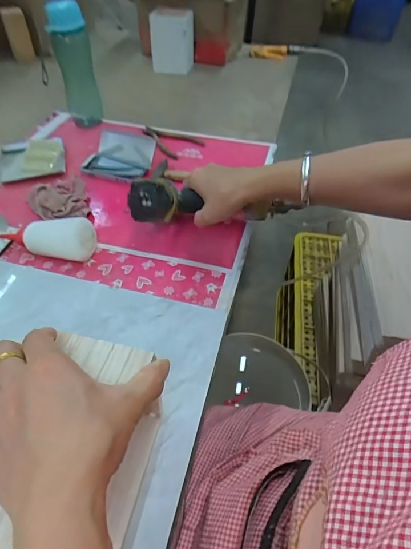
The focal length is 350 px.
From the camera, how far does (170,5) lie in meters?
1.018

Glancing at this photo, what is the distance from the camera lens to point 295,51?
1.296 m

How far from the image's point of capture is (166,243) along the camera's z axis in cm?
59.2

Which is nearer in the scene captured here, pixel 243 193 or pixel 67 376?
pixel 67 376

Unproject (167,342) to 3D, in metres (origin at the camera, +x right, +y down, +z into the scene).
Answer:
(-0.047, 0.084, 0.439)

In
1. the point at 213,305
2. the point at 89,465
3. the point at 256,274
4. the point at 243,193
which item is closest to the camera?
the point at 89,465

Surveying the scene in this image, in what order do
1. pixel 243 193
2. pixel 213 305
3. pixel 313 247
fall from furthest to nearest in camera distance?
pixel 313 247
pixel 213 305
pixel 243 193

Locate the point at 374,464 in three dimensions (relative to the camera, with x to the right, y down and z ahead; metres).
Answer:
(0.081, 0.091, 0.169)

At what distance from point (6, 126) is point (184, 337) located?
723mm

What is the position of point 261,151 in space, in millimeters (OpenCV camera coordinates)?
(132, -289, 832)

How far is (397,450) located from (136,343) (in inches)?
12.75

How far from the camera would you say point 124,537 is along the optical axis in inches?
12.22

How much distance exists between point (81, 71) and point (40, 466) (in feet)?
2.804

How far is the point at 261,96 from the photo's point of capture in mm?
1137

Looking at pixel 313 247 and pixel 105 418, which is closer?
pixel 105 418

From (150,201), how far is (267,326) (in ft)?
3.380

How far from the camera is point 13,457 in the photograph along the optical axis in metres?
0.189

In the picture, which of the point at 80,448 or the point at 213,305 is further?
the point at 213,305

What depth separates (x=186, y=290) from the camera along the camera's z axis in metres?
0.511

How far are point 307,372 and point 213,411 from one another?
0.407 m

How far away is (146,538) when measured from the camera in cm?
31.5

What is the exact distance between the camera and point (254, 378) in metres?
0.853

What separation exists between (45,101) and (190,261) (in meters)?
0.623
